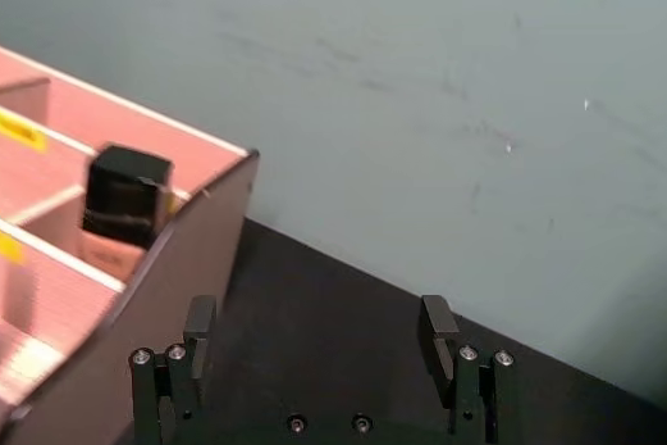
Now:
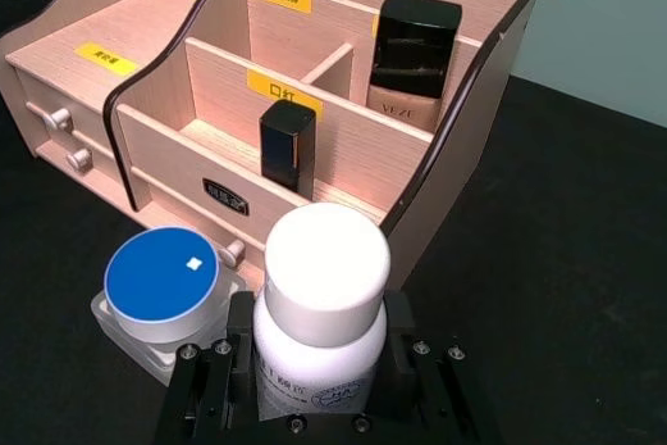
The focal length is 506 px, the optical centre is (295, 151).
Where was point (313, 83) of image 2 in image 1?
[19, 224]
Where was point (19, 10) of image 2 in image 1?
out of view
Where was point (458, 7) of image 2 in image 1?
[169, 162]
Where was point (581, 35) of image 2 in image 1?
[327, 197]
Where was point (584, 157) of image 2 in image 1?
[319, 310]
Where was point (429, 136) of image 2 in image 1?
[122, 287]
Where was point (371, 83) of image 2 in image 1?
[82, 228]
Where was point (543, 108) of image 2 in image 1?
[292, 261]
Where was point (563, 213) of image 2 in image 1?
[290, 367]
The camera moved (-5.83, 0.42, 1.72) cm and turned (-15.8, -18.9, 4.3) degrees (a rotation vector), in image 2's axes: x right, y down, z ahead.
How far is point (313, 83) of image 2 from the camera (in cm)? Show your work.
Match in image 1: (19, 224)
Lens distortion: small
Corrected for the turn = (19, 224) rotated by (15.8, 18.9, -4.3) degrees = (210, 95)
Shift in x = 210 - 313 = -103 px
Pixels from centre = 210 - 295 = -85 px
Depth = (focal length * move right - pixels from centre * move ahead) / shift = (506 * (-5.83) - (-85) * 1.72) / (-103) = (-2949.98 - (-146.2)) / (-103) = -2803.78 / (-103) = 27.2 cm
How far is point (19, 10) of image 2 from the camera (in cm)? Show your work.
Match in image 1: out of view, so can't triangulate
Estimated depth: about 54.6 cm
